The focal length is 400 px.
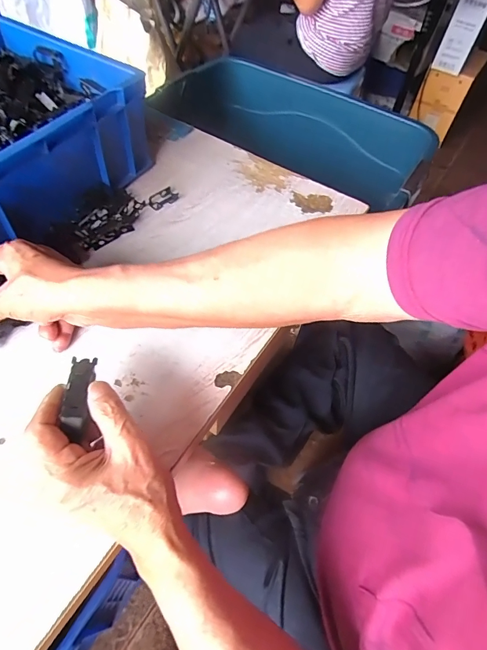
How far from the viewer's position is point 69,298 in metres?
0.33

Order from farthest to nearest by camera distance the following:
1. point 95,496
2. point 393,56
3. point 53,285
point 393,56, point 53,285, point 95,496

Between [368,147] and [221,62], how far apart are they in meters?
0.40

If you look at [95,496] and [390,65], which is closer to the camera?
[95,496]

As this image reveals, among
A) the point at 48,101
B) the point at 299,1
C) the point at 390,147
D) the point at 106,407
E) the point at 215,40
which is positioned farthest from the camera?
the point at 215,40

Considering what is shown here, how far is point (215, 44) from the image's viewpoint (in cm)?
221.0

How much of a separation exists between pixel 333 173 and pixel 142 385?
31.89 inches

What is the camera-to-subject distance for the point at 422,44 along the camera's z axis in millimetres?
1834

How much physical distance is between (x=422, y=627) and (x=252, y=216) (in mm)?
464

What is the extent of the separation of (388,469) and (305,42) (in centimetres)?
146.5

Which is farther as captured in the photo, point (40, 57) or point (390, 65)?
point (390, 65)

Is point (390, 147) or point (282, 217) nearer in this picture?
point (282, 217)

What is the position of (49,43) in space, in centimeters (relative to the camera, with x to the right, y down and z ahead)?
(-25.8, -37.4, 52.6)

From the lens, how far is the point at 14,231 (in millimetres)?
421

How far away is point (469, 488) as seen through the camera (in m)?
0.23

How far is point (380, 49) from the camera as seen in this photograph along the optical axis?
6.677 feet

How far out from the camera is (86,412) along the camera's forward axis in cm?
29.9

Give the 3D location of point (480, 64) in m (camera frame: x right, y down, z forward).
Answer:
(1.112, -1.221, 1.851)

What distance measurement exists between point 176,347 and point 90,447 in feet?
0.43

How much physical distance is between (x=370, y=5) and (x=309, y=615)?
1.55m

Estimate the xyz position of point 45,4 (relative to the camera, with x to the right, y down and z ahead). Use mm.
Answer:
(-802, -1297, 1599)

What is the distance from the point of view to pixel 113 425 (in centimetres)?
29.0

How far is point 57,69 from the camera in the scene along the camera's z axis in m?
0.54
